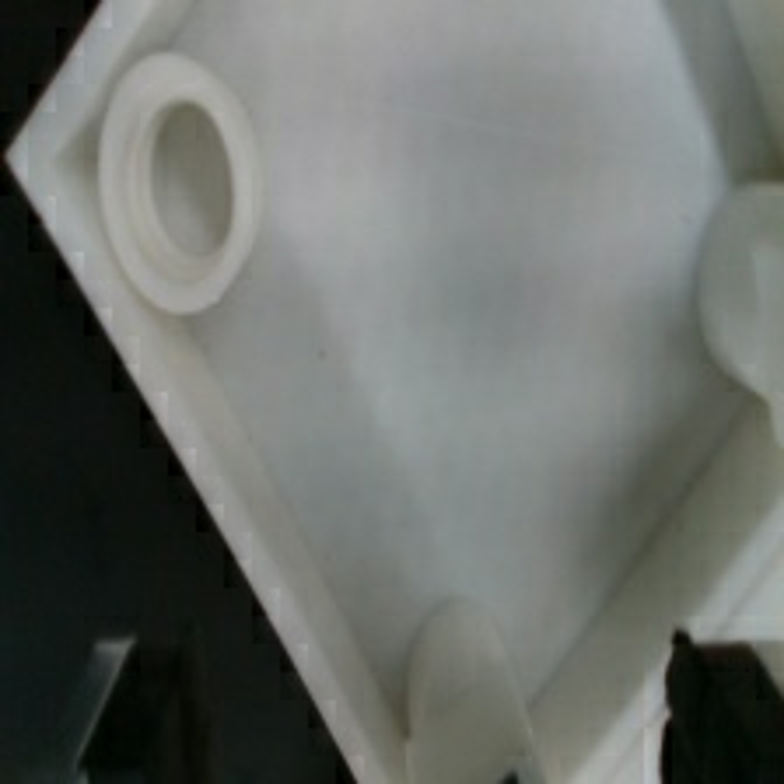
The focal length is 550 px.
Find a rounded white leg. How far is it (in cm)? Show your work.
Location: (474, 684)
Edge pixels: (411, 693), (516, 693)
Size in pixels = 516 - 411 = 105 px
Actual size ≈ 3.1 cm
Depth = focal length × actual size / size in pixels = 550 × 3.1 / 105 = 16.2 cm
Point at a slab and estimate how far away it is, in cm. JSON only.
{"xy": [421, 351], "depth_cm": 16.4}
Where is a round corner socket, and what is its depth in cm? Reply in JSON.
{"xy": [176, 176], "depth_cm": 15.0}
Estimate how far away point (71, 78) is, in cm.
12.3
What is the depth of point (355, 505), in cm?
16.7
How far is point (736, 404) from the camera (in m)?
0.176
